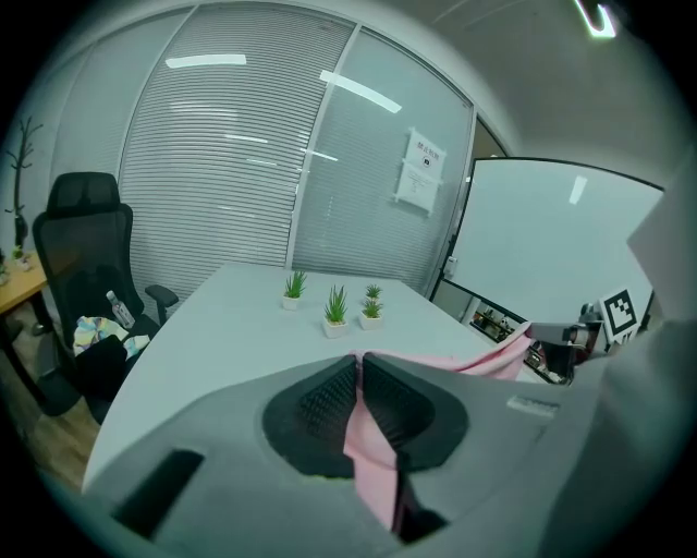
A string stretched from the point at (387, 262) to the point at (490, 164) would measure 963 millimetres.
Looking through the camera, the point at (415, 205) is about 988 millimetres away.
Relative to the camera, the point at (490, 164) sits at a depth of 743 millimetres.
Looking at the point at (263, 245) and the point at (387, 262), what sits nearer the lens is the point at (263, 245).
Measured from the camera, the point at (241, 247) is 726 millimetres away.
